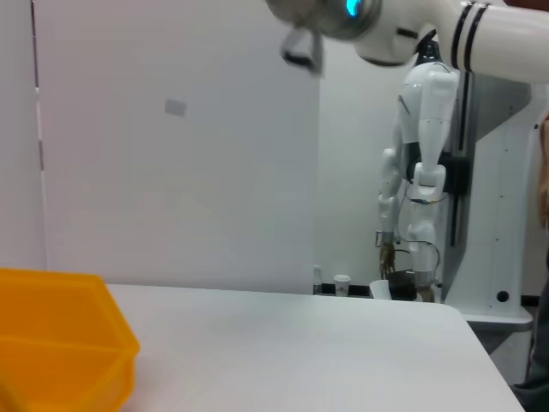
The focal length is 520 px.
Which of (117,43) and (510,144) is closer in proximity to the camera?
(117,43)

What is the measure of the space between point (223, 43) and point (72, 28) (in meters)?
0.21

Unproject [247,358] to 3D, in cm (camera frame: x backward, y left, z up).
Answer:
(-55.8, 2.2, -16.0)

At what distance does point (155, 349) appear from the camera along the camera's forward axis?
0.57 metres

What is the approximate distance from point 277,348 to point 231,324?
0.09m

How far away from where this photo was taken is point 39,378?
0.45 metres

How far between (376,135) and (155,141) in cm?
200.2

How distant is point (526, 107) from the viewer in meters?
1.84

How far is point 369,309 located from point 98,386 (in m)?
0.41

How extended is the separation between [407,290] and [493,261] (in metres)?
0.33

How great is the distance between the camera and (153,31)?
72.9cm

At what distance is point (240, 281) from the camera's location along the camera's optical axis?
2.559 feet

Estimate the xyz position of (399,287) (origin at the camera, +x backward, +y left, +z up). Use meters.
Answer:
(-2.055, -0.513, -0.314)

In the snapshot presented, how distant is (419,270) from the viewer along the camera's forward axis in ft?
5.96

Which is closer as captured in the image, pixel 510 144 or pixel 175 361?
pixel 175 361

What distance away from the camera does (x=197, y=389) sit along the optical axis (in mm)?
495

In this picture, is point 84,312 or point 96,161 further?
point 96,161

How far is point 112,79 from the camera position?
74.5cm

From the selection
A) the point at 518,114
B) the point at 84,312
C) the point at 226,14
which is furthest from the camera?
the point at 518,114

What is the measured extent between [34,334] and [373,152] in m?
2.33

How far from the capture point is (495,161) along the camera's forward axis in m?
1.89

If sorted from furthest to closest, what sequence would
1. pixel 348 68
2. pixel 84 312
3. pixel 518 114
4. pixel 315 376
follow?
pixel 348 68
pixel 518 114
pixel 315 376
pixel 84 312

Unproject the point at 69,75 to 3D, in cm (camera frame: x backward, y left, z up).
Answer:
(-74.7, 28.1, 18.8)
